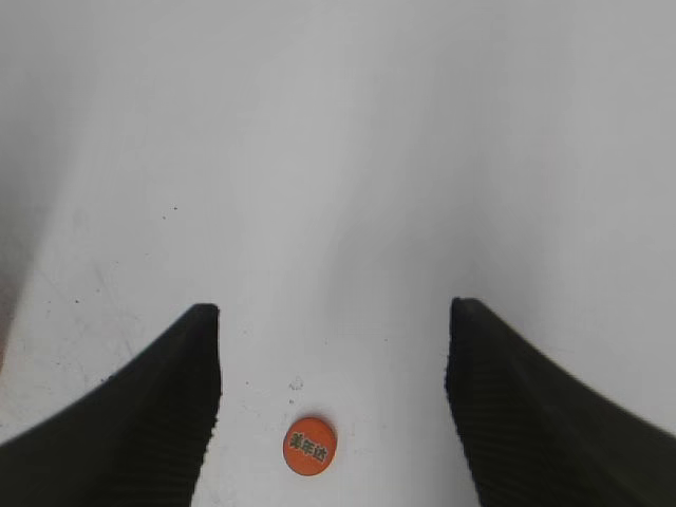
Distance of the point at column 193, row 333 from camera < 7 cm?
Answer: No
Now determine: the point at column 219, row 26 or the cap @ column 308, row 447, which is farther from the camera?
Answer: point at column 219, row 26
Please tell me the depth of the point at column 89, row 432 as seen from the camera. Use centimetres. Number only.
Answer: 7.1
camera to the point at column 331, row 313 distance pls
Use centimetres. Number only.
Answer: 30.8
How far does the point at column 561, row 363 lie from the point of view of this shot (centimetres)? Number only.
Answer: 29.5
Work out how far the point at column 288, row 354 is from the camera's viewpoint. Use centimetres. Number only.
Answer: 30.4
